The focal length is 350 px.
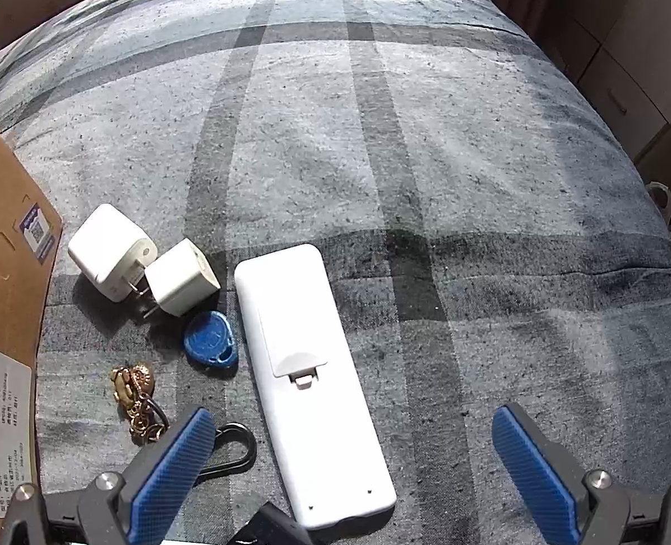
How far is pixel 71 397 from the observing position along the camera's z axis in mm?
149

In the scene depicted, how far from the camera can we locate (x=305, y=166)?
0.21 meters

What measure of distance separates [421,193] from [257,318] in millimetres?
122

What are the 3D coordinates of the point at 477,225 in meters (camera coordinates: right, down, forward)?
(0.084, -0.030, 0.194)

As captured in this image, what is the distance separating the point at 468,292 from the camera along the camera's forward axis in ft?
0.57

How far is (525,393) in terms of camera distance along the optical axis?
14.9 centimetres

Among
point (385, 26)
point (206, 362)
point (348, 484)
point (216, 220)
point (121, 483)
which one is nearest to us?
point (121, 483)

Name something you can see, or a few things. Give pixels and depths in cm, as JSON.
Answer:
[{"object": "bed", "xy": [418, 155], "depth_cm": 21.9}]

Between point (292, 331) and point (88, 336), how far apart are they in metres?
0.13

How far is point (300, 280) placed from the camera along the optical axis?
0.17 m

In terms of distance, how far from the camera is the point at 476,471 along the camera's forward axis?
0.435 feet

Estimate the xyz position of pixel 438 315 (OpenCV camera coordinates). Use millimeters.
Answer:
(52, 22, 169)

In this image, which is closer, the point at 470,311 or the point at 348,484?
the point at 348,484

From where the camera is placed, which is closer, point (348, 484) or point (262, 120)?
point (348, 484)

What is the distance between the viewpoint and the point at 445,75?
27.1 centimetres

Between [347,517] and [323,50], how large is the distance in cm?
36.2

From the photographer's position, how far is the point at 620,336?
156 millimetres

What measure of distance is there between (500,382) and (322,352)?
0.09 meters
